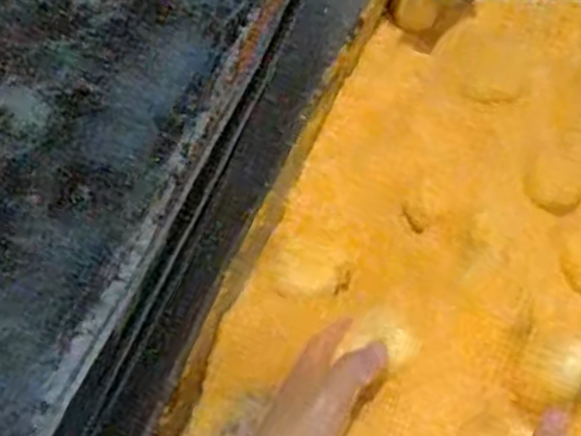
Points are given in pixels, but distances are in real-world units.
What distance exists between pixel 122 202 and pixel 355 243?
19.8 centimetres

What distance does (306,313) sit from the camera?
602 millimetres

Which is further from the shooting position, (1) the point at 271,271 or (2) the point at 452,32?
(2) the point at 452,32

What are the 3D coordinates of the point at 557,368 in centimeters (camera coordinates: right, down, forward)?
(17.4, 9.8, 52.0)

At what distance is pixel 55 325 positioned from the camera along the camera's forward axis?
21.04 inches

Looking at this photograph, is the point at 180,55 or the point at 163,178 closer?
the point at 163,178

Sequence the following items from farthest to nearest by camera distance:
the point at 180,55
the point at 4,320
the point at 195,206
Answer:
the point at 180,55 → the point at 195,206 → the point at 4,320

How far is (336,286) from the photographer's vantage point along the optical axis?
623 mm

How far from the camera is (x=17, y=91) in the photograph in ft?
2.168

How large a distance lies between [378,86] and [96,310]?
0.364m

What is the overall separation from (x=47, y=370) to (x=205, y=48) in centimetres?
33.5

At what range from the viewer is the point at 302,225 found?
670 millimetres

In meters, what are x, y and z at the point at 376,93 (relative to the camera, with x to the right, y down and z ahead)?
(0.081, -0.118, 0.753)

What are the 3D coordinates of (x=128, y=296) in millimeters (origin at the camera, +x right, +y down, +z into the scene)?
(-115, 56, 549)

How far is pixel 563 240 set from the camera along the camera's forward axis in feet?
2.159

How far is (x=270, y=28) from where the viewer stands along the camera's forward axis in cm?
72.3

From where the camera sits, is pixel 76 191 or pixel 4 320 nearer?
pixel 4 320

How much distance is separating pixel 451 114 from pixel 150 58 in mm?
279

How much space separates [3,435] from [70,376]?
0.055 m

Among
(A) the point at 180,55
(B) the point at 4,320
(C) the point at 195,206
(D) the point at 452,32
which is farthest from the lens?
(D) the point at 452,32

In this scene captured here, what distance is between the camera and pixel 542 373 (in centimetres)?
52.4

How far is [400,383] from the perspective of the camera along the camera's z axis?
0.498 meters

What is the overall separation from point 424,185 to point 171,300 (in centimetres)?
25.8
